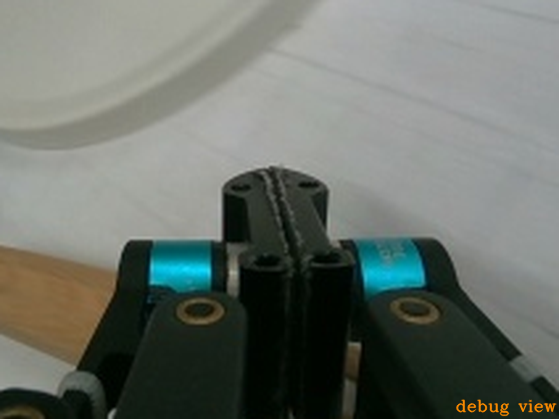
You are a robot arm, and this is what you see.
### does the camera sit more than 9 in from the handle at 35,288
No.

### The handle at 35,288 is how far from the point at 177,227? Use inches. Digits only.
1.5

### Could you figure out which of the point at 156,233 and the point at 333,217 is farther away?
point at 156,233

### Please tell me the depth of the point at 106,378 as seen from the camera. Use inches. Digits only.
2.8

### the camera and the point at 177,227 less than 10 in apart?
Yes.

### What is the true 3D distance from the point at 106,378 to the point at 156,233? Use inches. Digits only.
3.1

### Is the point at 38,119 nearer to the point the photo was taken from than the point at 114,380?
No.

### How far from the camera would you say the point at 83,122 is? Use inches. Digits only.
6.4

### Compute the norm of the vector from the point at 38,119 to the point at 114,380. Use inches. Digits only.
4.9

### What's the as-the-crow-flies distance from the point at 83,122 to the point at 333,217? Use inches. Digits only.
3.3

